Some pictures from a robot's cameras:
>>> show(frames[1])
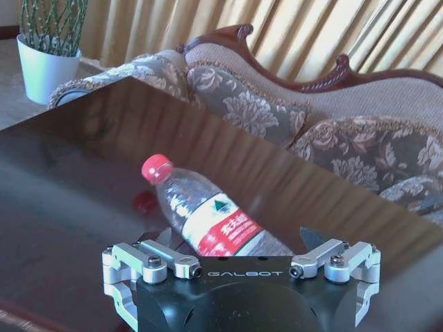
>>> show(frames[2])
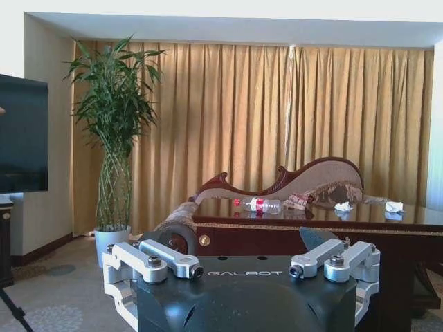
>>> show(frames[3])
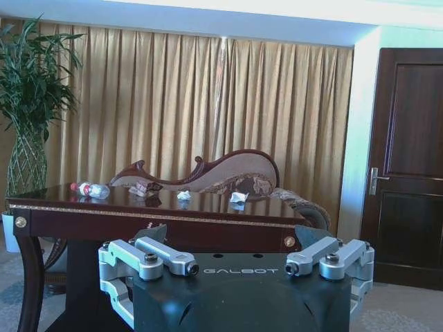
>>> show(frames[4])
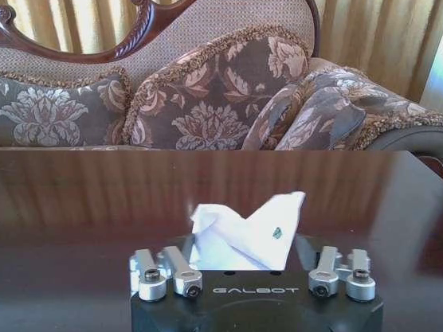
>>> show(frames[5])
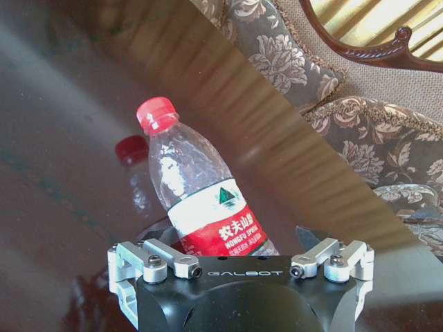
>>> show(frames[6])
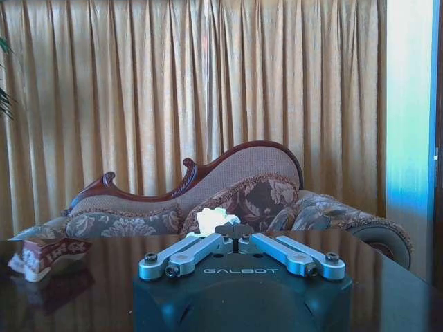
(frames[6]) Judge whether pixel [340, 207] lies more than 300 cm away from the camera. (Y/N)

N

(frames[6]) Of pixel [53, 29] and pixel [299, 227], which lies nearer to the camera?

Looking at pixel [53, 29] and pixel [299, 227], what sits nearer the lens is pixel [299, 227].

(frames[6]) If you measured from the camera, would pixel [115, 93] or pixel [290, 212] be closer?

Depth-wise, of pixel [115, 93] and pixel [290, 212], the nearer is pixel [290, 212].

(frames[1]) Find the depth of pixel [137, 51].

Pixel [137, 51] has a depth from the camera of 222.5 cm.

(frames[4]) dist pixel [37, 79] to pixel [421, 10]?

A straight line from pixel [37, 79] to pixel [421, 10] would be 219.1 cm long.

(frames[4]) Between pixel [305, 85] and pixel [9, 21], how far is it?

The segment joining pixel [9, 21] and pixel [305, 85] has a length of 128.8 cm.

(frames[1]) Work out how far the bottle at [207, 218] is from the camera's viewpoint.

As far as I can tell, the bottle at [207, 218] is 25.3 cm from the camera.

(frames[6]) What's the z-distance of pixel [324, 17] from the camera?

Pixel [324, 17] appears at a camera distance of 244.2 cm.

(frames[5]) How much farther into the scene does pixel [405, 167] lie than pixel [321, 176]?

The difference in camera distance, pixel [405, 167] minus pixel [321, 176], is 94.0 cm.

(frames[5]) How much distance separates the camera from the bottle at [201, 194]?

Along the camera's viewing axis, the bottle at [201, 194] is 18.3 cm out.

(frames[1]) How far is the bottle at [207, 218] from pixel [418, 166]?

The vector from the bottle at [207, 218] to pixel [418, 166] has a length of 155.0 cm.

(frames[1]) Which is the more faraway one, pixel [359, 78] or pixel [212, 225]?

Checking pixel [359, 78] against pixel [212, 225], the farther from the camera turns out to be pixel [359, 78].

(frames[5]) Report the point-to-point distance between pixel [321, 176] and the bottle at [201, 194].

The estimated distance from the bottle at [201, 194] to pixel [321, 176] is 29.5 cm.

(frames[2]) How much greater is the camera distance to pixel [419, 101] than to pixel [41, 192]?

The distance from the camera to pixel [419, 101] exceeds that to pixel [41, 192] by 43.2 cm.

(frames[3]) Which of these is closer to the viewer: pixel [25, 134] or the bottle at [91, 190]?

Of the two, pixel [25, 134] and the bottle at [91, 190], the one nearest the camera is the bottle at [91, 190].

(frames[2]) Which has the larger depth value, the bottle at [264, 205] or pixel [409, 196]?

For the bottle at [264, 205] versus pixel [409, 196], the deeper object is pixel [409, 196].

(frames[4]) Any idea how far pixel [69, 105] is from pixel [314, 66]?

The 3D distance between pixel [69, 105] and pixel [314, 66] comes to 100.1 cm.

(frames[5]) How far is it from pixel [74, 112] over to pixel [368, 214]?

The direct distance between pixel [74, 112] and pixel [368, 214] works out to 45.6 cm.

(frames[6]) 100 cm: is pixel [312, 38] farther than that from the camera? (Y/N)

Y

